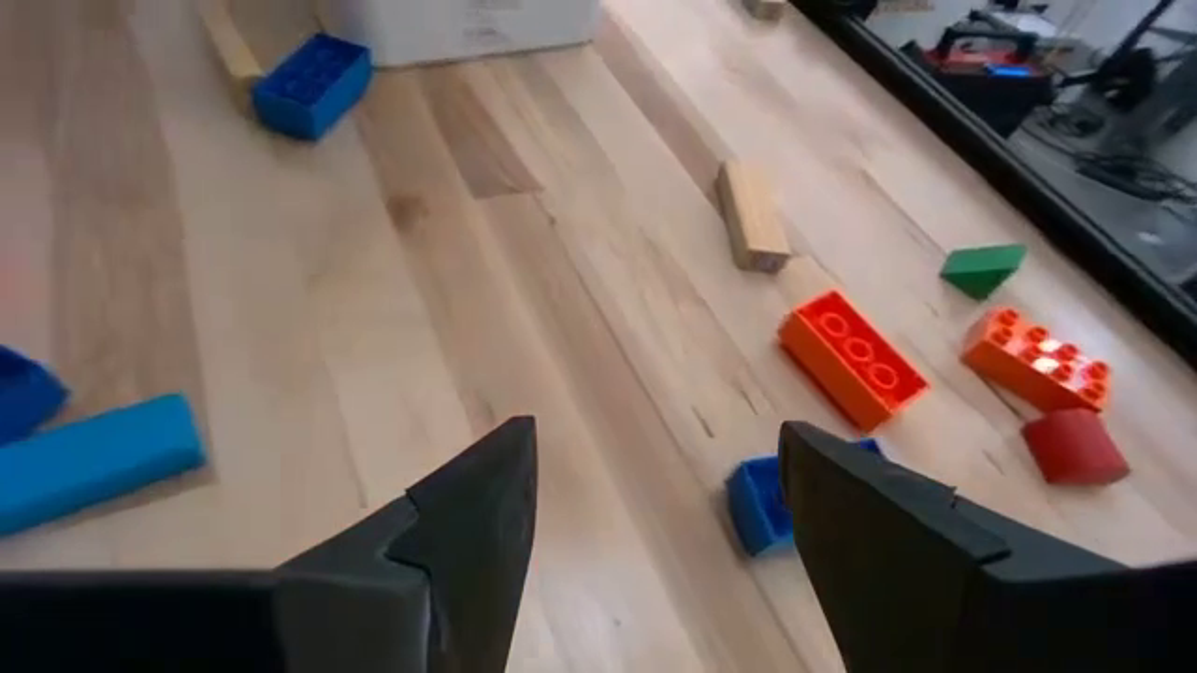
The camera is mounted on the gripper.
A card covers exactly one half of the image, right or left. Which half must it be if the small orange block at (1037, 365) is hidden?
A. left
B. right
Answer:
B
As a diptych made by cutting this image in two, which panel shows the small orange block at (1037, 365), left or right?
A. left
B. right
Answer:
B
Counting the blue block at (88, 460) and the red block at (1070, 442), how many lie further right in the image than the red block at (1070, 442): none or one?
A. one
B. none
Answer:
B
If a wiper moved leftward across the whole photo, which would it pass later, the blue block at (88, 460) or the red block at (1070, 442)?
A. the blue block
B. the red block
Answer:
A
